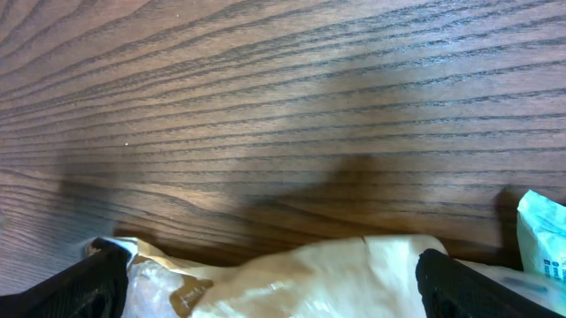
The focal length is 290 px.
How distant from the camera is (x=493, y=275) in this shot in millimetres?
120

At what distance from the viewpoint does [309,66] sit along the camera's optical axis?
138 millimetres

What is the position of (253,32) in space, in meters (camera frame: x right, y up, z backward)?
(-0.014, 0.063, -0.143)

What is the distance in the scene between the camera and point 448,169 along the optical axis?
126mm

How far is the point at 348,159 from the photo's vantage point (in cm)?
13.9

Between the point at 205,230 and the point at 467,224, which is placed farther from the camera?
the point at 205,230

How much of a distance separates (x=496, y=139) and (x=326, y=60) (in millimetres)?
80

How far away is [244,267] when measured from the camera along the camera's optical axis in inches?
6.48

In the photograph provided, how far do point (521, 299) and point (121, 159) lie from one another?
20.1cm

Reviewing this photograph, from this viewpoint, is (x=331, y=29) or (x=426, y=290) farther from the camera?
(x=331, y=29)

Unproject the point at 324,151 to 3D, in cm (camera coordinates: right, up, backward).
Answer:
(2.2, 0.3, -14.3)

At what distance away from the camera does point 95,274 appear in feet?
0.256

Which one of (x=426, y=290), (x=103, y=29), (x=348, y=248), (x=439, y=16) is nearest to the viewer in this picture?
(x=426, y=290)

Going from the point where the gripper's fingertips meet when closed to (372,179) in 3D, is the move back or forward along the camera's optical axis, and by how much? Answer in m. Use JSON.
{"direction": "forward", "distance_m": 0.043}

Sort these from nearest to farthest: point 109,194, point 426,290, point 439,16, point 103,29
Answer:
point 426,290, point 439,16, point 103,29, point 109,194

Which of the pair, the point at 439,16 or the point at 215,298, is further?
the point at 215,298

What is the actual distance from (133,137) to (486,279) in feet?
0.607

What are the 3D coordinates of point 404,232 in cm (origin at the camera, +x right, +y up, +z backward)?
(6.0, -3.6, -13.7)

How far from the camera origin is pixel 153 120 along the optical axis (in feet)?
0.565

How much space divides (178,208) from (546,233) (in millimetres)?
175

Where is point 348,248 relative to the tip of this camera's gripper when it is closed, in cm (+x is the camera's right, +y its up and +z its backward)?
(3.4, -1.0, -4.7)

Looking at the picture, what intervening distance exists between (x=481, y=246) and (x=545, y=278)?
0.022 m

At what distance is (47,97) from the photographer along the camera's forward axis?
0.647ft

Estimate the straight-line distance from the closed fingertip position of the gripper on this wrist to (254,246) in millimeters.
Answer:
74

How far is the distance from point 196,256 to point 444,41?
175mm

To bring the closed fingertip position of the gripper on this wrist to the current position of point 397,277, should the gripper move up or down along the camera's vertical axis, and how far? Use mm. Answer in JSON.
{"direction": "down", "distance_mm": 20}

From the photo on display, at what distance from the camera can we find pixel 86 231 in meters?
0.209
